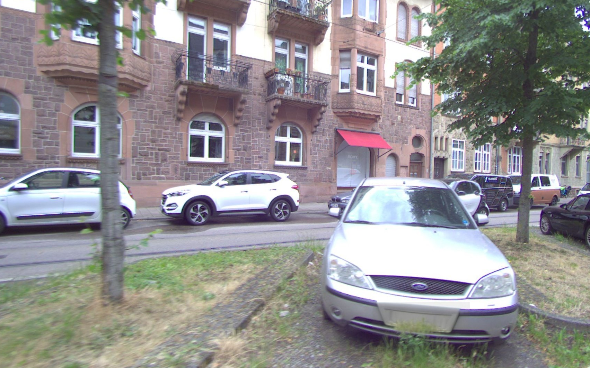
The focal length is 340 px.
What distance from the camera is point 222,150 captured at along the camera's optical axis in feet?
49.1

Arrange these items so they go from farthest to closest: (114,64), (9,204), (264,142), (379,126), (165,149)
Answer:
(379,126), (264,142), (165,149), (9,204), (114,64)

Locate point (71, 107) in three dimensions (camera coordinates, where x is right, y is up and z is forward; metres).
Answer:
(-7.91, 2.61, 12.29)

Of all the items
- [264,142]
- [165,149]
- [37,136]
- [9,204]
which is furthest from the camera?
[264,142]

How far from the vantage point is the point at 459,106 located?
20.9ft

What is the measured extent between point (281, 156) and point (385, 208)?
1346cm

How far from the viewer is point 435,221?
11.9 feet

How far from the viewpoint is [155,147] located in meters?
13.4

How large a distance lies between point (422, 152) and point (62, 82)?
18.4m

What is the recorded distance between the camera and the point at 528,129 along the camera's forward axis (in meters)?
5.99

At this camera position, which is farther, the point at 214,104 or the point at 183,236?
the point at 214,104

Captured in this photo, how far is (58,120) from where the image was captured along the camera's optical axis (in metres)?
11.9

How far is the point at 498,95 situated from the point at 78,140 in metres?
17.5

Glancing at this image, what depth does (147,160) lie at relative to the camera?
13.3m

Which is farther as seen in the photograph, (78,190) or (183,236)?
(78,190)

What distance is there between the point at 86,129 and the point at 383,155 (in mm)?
15698

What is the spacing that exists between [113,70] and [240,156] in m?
12.2

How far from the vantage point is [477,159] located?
23.9 m

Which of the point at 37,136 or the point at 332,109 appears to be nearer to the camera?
the point at 37,136

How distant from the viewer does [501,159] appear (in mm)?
24943

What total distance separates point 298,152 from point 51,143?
9.87 m

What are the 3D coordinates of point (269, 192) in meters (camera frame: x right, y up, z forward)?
(-0.83, -0.25, 11.06)

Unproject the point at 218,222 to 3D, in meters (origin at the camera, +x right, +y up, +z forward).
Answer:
(-2.24, -1.09, 10.06)
